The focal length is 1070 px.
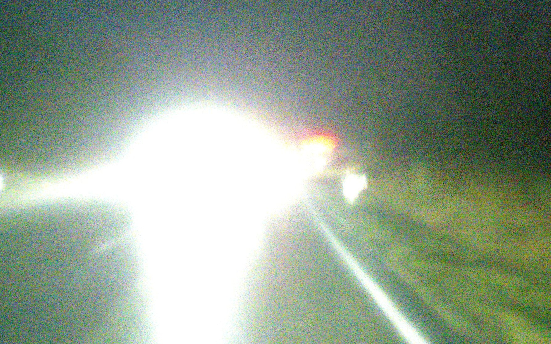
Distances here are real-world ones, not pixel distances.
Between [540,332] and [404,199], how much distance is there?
24.3 meters

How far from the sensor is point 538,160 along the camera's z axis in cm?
1919

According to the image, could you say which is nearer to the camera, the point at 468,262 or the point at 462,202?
the point at 468,262

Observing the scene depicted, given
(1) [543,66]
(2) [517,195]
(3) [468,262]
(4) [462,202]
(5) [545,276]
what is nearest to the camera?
(5) [545,276]

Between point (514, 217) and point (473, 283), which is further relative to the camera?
point (514, 217)

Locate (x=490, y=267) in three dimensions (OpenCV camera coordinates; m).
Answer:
(2.97, 1.30, 14.81)

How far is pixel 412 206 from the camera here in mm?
30468

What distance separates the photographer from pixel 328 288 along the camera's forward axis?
12.1 meters

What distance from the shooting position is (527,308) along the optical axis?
10.8m

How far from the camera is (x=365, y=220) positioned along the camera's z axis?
23.2 metres

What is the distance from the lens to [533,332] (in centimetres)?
898

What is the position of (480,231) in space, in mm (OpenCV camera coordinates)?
(3927, 1140, 20602)

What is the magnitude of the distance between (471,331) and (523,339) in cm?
76

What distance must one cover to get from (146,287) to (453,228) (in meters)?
11.1

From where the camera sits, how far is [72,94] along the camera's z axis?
210 ft

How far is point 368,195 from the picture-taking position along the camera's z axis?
28.7m

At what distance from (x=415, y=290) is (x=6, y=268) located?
5.38m

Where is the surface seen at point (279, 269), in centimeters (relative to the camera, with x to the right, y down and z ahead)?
(5, 125, 1380)

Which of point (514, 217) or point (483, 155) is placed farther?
point (483, 155)

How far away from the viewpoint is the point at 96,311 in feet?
33.2

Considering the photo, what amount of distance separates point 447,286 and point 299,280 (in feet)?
5.87

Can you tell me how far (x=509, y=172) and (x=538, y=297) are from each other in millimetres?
9036

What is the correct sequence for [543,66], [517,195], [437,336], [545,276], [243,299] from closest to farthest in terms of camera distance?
[437,336]
[243,299]
[545,276]
[543,66]
[517,195]
